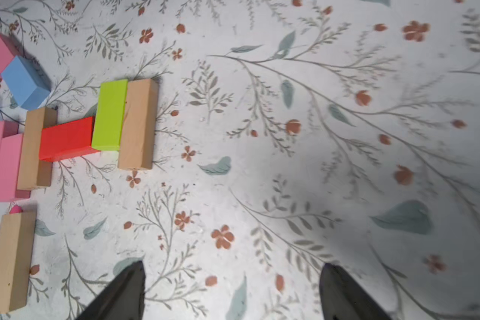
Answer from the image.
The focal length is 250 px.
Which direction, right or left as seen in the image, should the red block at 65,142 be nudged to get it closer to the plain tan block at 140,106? right
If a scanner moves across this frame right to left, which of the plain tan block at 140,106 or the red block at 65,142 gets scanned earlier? the plain tan block
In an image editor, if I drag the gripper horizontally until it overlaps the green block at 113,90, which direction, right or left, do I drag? left
